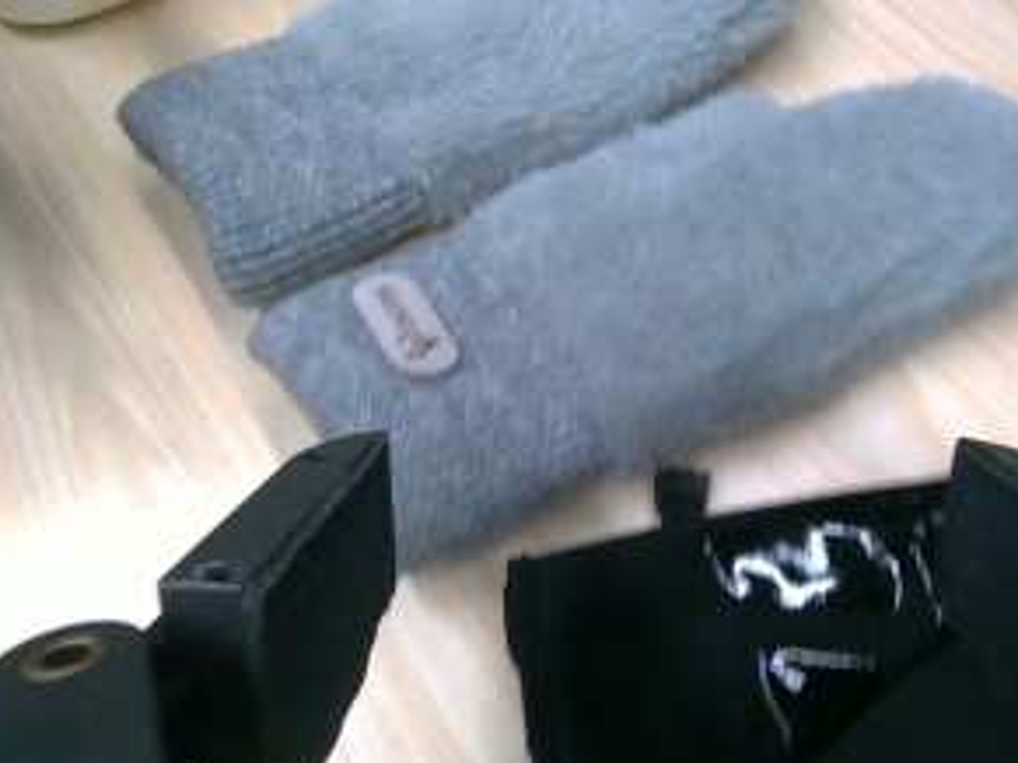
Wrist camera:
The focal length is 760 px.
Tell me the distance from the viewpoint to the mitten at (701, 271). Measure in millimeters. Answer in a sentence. Along the camera's viewing axis, the mitten at (701, 271) is 188 millimeters out.
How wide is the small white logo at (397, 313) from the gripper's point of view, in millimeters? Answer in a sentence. A grasp on the small white logo at (397, 313) requires a jaw opening of about 15 millimeters.
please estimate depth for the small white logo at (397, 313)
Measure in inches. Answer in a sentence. The range from the camera to the small white logo at (397, 313) is 7.2 inches.
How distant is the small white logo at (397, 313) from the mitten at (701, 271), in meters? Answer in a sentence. The real-world distance between the mitten at (701, 271) and the small white logo at (397, 313) is approximately 0.075 meters.
